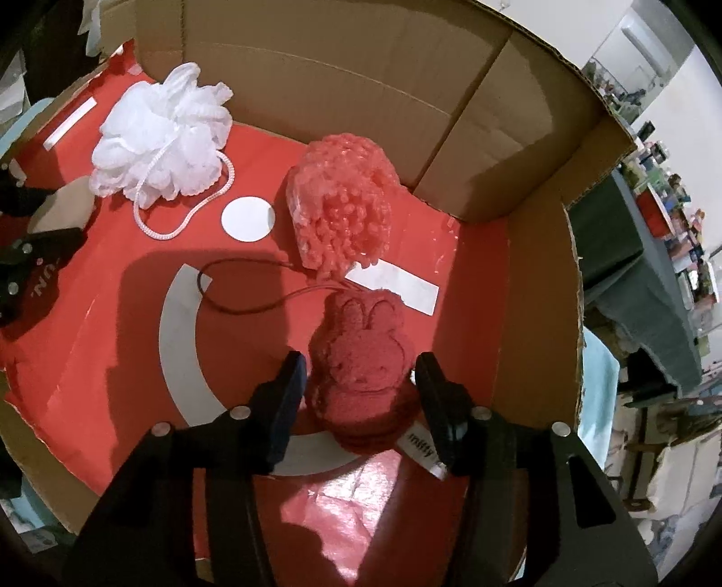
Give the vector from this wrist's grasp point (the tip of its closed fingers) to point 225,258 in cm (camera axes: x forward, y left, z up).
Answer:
(0.5, 7.1, 5.2)

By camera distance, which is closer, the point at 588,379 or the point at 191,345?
the point at 191,345

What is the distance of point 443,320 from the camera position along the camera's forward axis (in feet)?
0.514

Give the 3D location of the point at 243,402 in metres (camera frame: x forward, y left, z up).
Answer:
(0.111, 0.052, -0.052)

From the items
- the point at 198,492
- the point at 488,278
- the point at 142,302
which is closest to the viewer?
the point at 198,492

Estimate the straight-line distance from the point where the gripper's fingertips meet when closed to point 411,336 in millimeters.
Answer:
36

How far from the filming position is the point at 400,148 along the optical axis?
162 mm

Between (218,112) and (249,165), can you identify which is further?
(249,165)

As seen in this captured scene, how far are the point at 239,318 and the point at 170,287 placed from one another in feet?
0.136

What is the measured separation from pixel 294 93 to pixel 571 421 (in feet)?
0.734

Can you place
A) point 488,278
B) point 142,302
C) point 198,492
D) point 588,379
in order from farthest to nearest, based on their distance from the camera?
1. point 588,379
2. point 488,278
3. point 142,302
4. point 198,492

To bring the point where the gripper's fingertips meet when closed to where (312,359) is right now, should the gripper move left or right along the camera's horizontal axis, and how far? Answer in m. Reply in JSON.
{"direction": "left", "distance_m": 0.023}

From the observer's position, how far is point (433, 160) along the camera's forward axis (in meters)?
0.160

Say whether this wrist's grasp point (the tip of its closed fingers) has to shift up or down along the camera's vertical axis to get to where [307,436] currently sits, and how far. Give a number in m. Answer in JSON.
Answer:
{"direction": "down", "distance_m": 0.031}

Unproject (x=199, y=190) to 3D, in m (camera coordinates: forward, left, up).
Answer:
(0.126, 0.086, 0.052)

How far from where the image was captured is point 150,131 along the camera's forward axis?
94mm

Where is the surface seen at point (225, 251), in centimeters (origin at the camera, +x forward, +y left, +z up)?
(13.6, 7.1, 1.9)

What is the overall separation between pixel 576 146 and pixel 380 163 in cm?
11.4

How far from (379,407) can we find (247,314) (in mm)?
76

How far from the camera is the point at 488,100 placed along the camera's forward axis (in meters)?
0.113

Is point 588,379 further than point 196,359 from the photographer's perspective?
Yes

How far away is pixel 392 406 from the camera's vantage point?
10.0 cm

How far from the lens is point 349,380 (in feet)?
0.342

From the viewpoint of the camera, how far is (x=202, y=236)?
135mm

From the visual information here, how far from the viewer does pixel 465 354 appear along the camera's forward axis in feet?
0.456

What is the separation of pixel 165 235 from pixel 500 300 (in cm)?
19.1

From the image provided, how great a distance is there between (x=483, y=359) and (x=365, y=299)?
0.069m
